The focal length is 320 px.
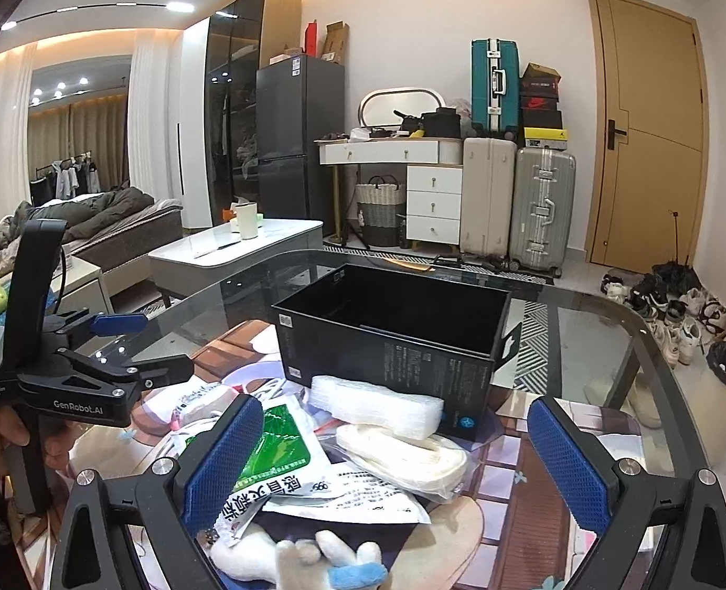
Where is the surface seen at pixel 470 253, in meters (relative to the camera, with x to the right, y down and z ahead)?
(0.646, -0.258, 1.859)

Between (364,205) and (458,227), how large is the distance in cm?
68.2

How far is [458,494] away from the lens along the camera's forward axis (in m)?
0.167

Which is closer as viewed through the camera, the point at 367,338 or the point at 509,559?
the point at 509,559

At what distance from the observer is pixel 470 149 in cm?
160.6

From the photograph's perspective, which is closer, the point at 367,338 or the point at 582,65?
the point at 367,338

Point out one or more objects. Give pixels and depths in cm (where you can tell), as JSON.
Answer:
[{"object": "green-and-white packet", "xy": [270, 449], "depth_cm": 16.2}, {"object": "bagged white cloth", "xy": [407, 457], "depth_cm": 16.6}, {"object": "white plush toy", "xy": [302, 570], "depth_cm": 10.4}, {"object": "foam sheet", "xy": [375, 405], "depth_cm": 19.1}, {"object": "open black box", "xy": [396, 334]}]

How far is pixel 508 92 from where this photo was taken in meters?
1.405

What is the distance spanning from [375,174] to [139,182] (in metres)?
2.567

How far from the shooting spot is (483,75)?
1419 mm

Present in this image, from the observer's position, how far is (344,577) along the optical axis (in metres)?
0.102

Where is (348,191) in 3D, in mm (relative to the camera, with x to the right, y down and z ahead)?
(-122, -802, 2418)

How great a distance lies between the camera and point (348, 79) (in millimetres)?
2202

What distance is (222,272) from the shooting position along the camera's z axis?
93.9 cm

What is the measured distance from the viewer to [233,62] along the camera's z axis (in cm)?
214.6

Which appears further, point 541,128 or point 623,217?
point 623,217

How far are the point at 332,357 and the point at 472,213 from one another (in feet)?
5.693

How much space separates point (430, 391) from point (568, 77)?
237.0 centimetres
